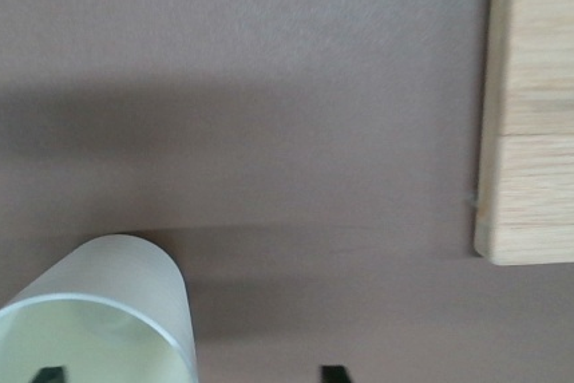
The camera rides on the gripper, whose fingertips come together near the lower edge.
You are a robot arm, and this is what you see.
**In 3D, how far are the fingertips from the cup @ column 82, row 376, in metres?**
0.061

